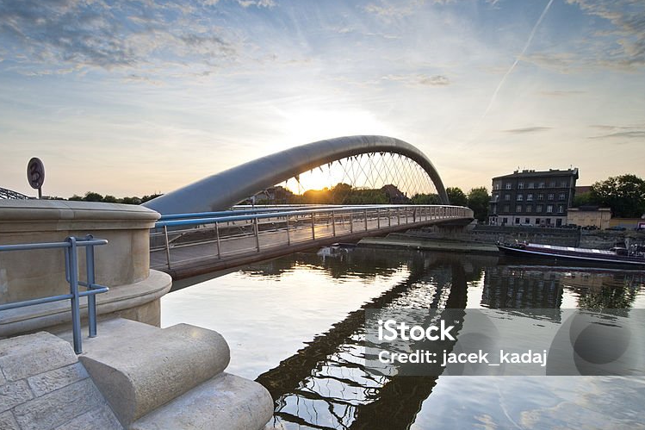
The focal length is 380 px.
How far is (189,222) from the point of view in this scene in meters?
7.07

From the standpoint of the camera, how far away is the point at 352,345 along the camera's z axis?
12458mm

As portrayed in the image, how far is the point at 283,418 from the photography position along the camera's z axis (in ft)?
23.9

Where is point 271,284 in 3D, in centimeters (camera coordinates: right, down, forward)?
(-304, 412, 2148)

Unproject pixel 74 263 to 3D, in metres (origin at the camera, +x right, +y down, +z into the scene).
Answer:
(-1.91, 0.37, 2.66)

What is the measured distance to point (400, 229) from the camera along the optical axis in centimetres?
2188

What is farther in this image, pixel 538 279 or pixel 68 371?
pixel 538 279

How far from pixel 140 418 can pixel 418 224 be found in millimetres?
25573

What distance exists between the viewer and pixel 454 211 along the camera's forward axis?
45.1 meters

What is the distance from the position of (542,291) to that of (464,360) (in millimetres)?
16323

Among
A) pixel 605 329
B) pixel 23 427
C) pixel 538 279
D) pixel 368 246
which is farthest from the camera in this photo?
pixel 368 246

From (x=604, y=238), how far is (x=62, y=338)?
2752 inches

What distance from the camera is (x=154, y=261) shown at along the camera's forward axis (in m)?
8.60

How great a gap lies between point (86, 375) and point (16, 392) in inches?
16.1

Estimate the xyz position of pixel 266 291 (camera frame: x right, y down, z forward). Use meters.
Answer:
(-3.00, 4.07, 19.27)

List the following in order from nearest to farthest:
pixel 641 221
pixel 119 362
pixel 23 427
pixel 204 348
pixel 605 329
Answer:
pixel 23 427, pixel 119 362, pixel 204 348, pixel 605 329, pixel 641 221

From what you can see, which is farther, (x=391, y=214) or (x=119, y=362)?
(x=391, y=214)

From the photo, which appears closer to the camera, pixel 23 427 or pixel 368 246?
pixel 23 427

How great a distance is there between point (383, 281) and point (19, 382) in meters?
25.4

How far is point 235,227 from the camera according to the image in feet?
51.3

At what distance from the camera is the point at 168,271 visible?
7.35 metres

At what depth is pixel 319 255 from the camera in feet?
130

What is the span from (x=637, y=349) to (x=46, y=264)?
17.1 metres
